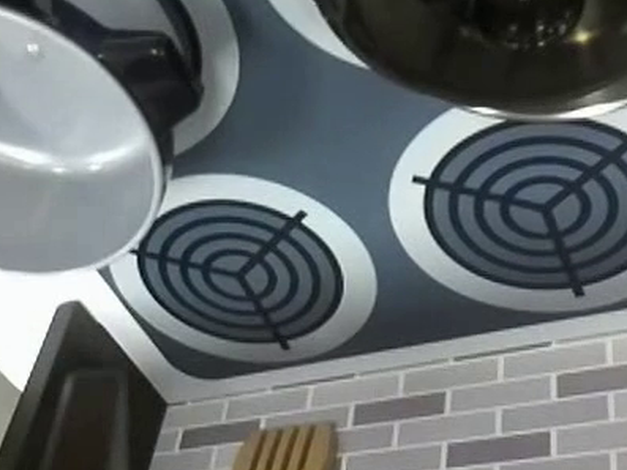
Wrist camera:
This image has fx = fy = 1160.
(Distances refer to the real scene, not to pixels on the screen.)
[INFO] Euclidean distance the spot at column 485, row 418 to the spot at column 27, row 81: 22.7 cm
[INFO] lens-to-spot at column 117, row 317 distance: 53.5 cm
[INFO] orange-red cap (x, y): Not in frame
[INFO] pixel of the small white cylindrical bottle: Small white cylindrical bottle not found
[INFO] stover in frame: Yes
